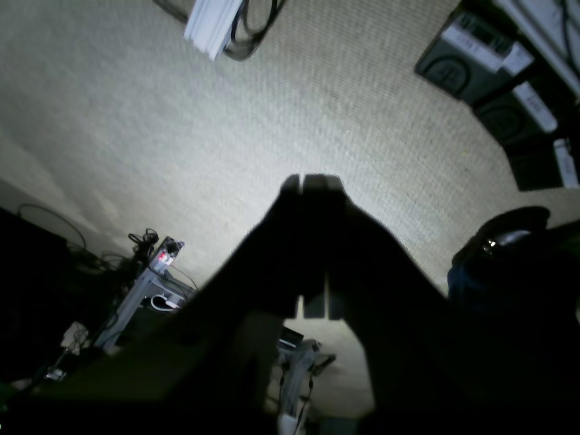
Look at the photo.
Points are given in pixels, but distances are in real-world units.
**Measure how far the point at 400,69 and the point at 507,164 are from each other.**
~27.5 cm

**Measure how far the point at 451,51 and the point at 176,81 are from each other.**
~55.0 cm

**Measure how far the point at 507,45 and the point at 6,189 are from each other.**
~187.6 cm

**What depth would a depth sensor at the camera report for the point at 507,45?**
~40.3 cm

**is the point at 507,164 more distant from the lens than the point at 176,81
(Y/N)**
N

